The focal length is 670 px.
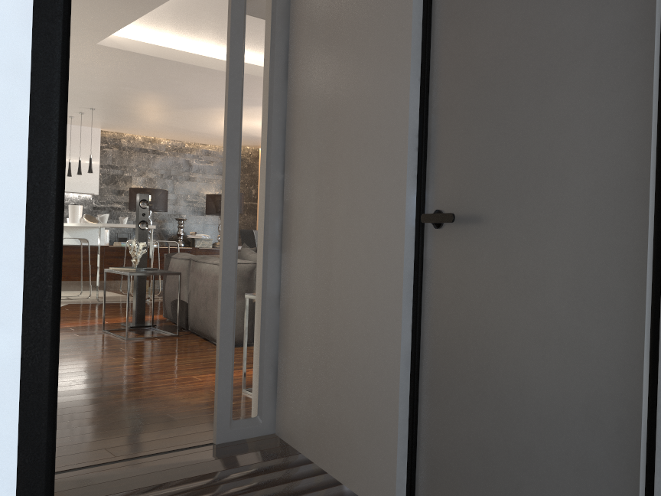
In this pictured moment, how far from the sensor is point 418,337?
2117mm

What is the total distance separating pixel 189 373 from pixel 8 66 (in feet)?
13.8

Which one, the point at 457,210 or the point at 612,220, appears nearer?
the point at 612,220

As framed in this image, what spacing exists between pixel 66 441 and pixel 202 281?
2.90m

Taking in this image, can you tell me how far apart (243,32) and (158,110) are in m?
6.49

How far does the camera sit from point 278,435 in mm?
3086

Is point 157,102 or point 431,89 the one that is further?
point 157,102

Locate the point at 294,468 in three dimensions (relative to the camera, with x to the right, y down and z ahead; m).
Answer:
(-0.13, 0.85, 2.65)

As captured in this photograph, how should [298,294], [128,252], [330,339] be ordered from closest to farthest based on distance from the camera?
[330,339], [298,294], [128,252]

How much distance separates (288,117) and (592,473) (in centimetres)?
211

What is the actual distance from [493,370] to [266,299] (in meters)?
1.49

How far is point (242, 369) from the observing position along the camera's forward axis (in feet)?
10.00

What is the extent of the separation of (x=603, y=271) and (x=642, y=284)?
111mm

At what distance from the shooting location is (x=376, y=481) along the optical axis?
225cm

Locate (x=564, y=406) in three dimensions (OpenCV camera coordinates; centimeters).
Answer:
(55, 38, 154)

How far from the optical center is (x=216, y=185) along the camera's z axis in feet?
41.2

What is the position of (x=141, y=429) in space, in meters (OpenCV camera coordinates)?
(-0.85, 0.82, 3.21)

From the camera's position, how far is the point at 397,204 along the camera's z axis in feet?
7.12

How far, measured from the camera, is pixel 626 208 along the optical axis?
1385 millimetres

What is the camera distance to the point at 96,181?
1104 cm

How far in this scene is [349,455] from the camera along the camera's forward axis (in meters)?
2.44

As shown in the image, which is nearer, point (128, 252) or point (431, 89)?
point (431, 89)

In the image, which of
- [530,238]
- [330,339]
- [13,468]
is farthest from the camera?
[330,339]
